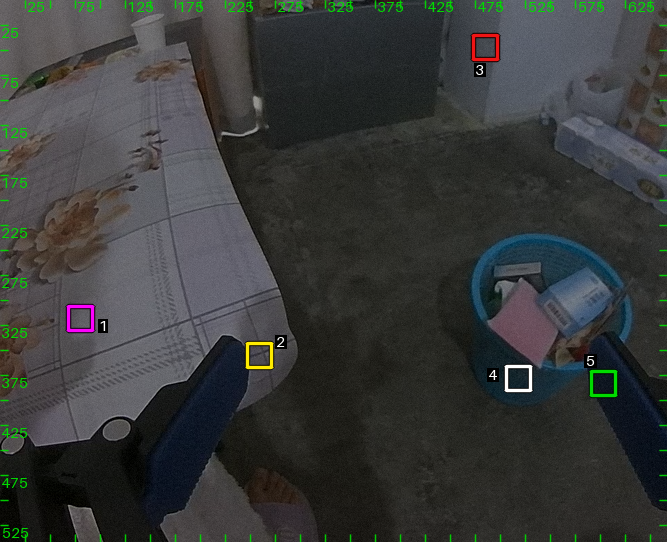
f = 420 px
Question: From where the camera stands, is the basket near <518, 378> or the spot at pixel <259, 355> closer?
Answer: The spot at pixel <259, 355>.

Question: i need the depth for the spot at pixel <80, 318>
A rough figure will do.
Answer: 10 inches.

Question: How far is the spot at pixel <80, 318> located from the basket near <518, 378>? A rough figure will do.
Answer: 21 inches.

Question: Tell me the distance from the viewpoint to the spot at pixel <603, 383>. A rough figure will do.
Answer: 3 inches.

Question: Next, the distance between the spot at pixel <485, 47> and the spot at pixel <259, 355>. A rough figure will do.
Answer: 47 inches.

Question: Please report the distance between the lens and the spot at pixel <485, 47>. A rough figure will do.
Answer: 42 inches.

